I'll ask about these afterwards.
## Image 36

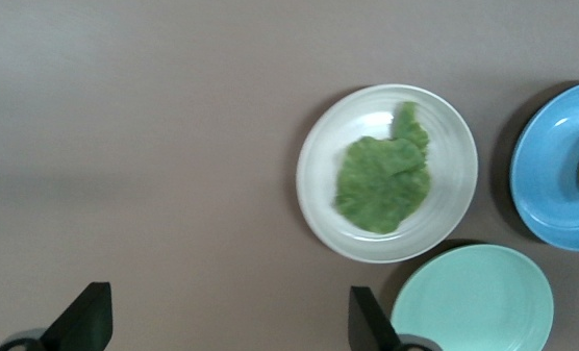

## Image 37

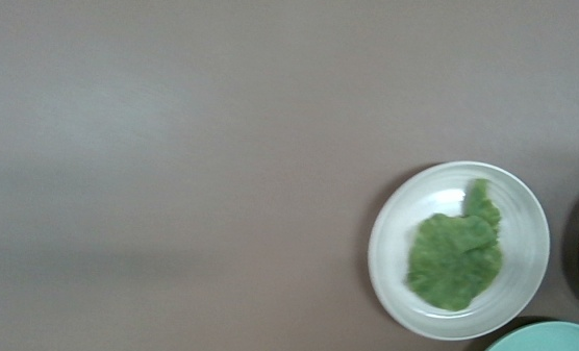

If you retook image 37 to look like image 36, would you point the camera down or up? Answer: down
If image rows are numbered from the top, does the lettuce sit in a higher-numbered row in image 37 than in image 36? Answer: yes
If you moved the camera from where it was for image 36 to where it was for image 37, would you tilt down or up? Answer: up
